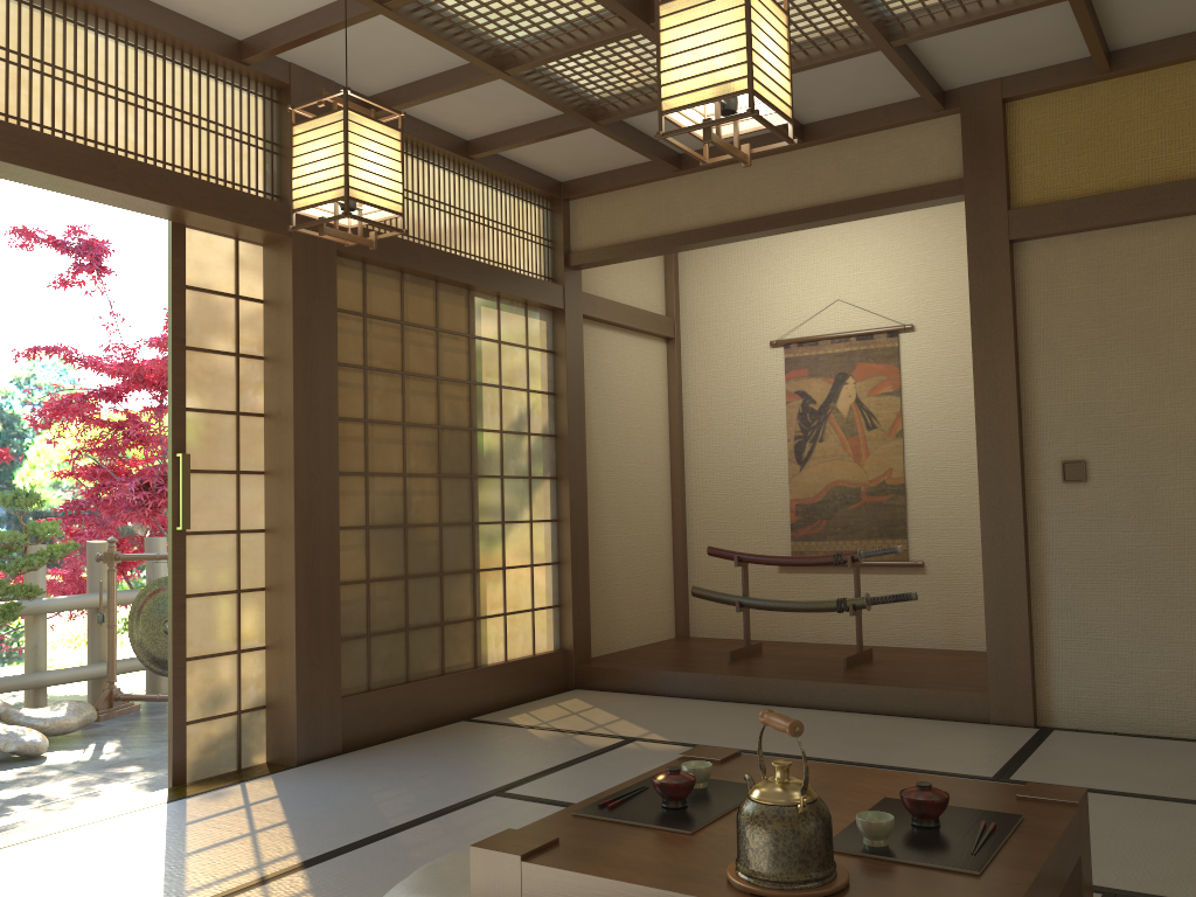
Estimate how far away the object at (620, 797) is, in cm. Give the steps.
Opposite edges: (600, 808), (642, 784)
Actual size ≈ 11.4 cm
Size in pixels = √((642 − 600)² + (808 − 784)²) = 48 px
Focal length ≈ 1040 px
Distance from the camera = focal length × actual size / size in pixels = 1040 × 11.4 / 48 = 247.0 cm
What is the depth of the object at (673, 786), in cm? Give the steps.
Opposite edges: (651, 782), (695, 782)
Actual size ≈ 9.8 cm
Size in pixels = 695 − 651 = 44 px
Distance from the camera = focal length × actual size / size in pixels = 1040 × 9.8 / 44 = 231.6 cm
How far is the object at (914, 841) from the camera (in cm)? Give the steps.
Opposite edges: (834, 849), (1022, 817)
Actual size ≈ 38.9 cm
Size in pixels = √((1022 − 834)² + (849 − 817)²) = 191 px
Distance from the camera = focal length × actual size / size in pixels = 1040 × 38.9 / 191 = 211.8 cm
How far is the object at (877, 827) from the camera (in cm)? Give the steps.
Opposite edges: (856, 822), (895, 822)
Actual size ≈ 7.7 cm
Size in pixels = 895 − 856 = 39 px
Distance from the camera = focal length × actual size / size in pixels = 1040 × 7.7 / 39 = 205.3 cm
